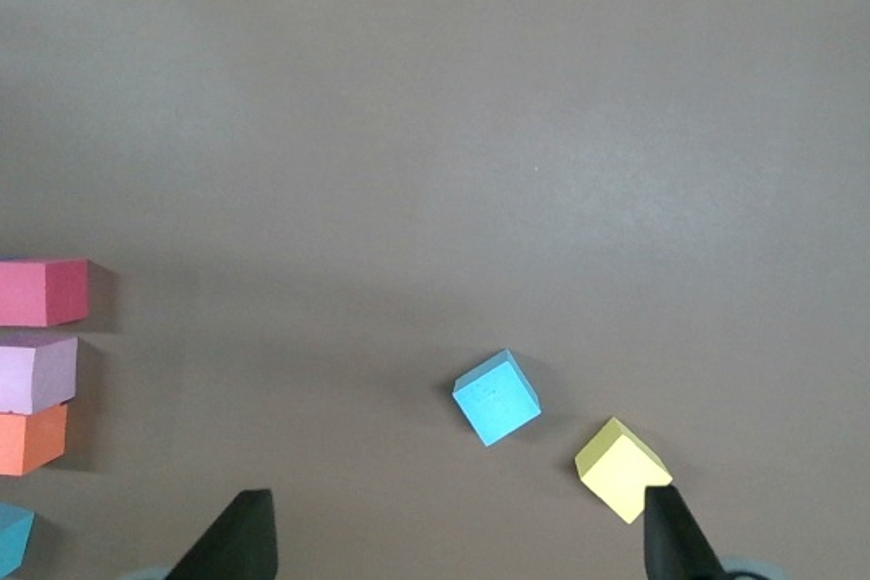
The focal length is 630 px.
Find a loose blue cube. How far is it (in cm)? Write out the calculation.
Location: (496, 397)
Edges: (477, 367), (516, 430)
Span in the image = √((516 − 477)² + (430 − 367)²) = 74 px
Real span ≈ 6.8 cm
Distance from the camera = focal length × real span / span in the image = 630 × 6.8 / 74 = 57.9 cm
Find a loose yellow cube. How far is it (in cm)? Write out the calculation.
Location: (624, 470)
Edges: (596, 496), (645, 444)
Span in the image = √((645 − 596)² + (496 − 444)²) = 71 px
Real span ≈ 6.6 cm
Distance from the camera = focal length × real span / span in the image = 630 × 6.6 / 71 = 58.6 cm
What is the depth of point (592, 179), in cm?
61.7
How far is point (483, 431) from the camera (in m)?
0.58
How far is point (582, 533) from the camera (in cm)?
64.0
